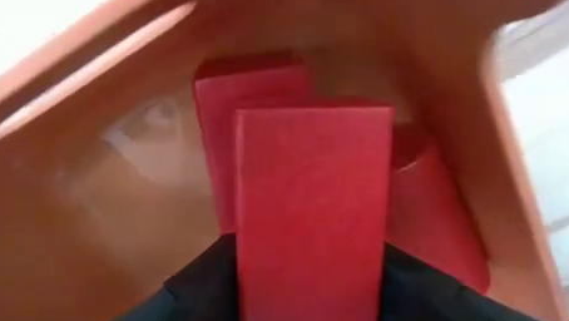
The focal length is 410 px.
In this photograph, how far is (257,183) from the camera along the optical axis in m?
0.079

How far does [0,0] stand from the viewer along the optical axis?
0.125 meters

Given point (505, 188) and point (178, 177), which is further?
point (178, 177)

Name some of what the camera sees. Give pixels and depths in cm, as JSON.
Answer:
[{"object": "red brick", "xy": [308, 193], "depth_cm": 7.9}, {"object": "orange bin", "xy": [105, 206], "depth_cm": 15.7}]

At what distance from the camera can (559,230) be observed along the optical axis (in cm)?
19.5

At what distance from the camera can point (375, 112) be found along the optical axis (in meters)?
0.077

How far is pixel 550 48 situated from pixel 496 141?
7.8 centimetres

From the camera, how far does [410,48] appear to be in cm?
12.2

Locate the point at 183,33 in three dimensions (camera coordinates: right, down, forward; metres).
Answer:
(-0.033, -0.041, 0.133)

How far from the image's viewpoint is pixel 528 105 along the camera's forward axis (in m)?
0.164

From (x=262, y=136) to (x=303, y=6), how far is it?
0.075 m

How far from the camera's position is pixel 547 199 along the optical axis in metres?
0.186

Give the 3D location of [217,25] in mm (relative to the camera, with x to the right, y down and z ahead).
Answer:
(-22, -44, 135)

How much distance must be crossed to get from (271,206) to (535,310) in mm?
110

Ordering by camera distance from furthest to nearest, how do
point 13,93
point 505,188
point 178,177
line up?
1. point 178,177
2. point 505,188
3. point 13,93

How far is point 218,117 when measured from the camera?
0.108 metres

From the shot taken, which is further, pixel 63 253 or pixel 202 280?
pixel 63 253

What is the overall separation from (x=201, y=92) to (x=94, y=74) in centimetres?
5.1
